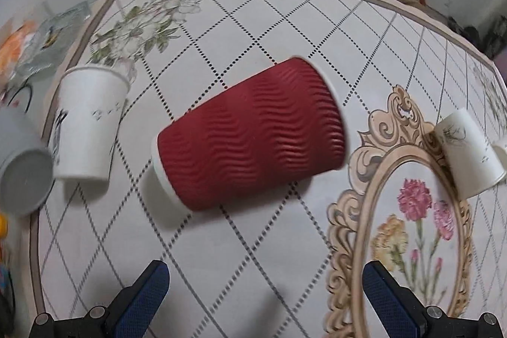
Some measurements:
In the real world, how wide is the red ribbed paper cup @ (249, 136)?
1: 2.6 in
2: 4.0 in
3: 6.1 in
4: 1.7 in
1
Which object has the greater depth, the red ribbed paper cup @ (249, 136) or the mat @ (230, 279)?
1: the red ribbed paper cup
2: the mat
2
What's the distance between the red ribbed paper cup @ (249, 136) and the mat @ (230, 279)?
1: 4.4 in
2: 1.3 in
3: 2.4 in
1
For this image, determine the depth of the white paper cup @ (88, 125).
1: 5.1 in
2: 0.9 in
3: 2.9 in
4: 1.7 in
1
